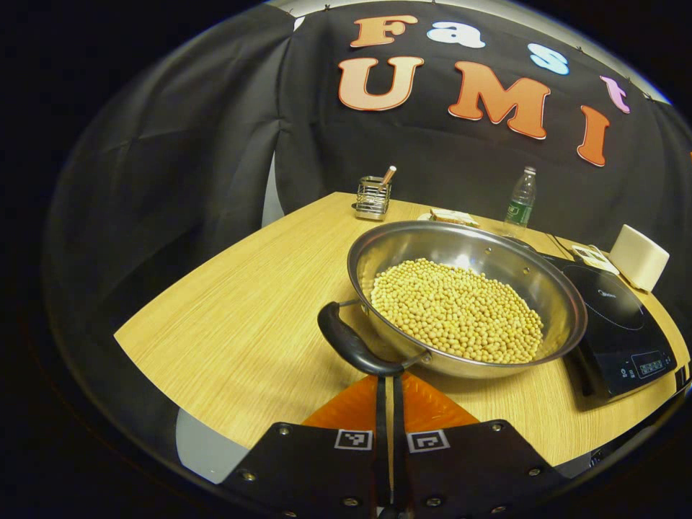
Relative to the camera, is the spot at pixel (386, 220) nearer than the wooden table at (241, 324)?
1. No
2. Yes
-> 1. No
What's the camera's distance to the spot at pixel (250, 114)?
1. 4430 mm
2. 2332 mm
3. 1227 mm
4. 646 mm
-> 4. 646 mm
Camera distance of the spot at pixel (484, 398)?
1. 142 mm
2. 69 mm
-> 1. 142 mm
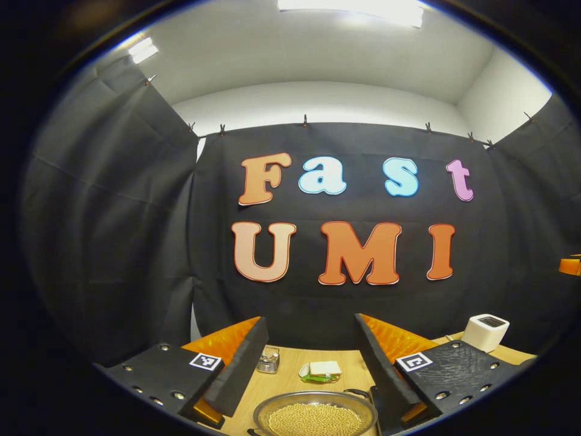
Relative to the camera, is the spot at pixel (310, 146) nearer than the spot at pixel (406, 243)?
1. No
2. Yes
-> 1. No
What's the camera's distance to the spot at pixel (307, 164)?
1. 615 mm
2. 272 mm
3. 409 mm
4. 924 mm
-> 4. 924 mm
Camera distance of the spot at pixel (159, 135)?
1. 4366 mm
2. 1412 mm
3. 2483 mm
4. 803 mm
-> 4. 803 mm
